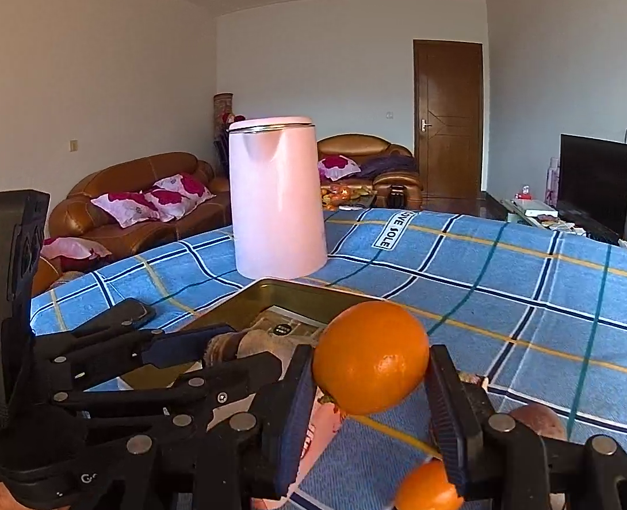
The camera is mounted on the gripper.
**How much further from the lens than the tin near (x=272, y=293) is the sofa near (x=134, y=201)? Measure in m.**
1.90

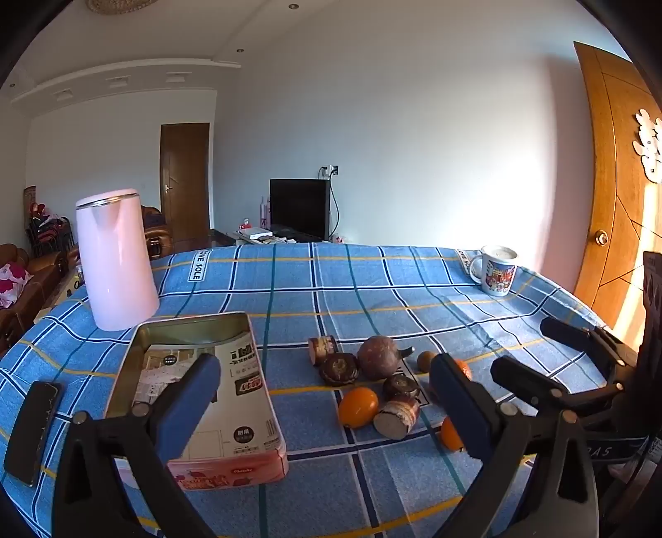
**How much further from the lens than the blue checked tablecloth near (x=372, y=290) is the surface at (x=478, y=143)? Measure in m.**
0.49

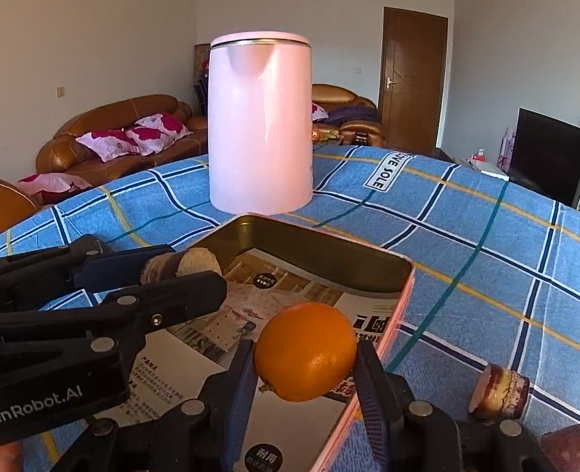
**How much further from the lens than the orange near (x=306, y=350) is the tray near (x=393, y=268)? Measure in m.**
0.11

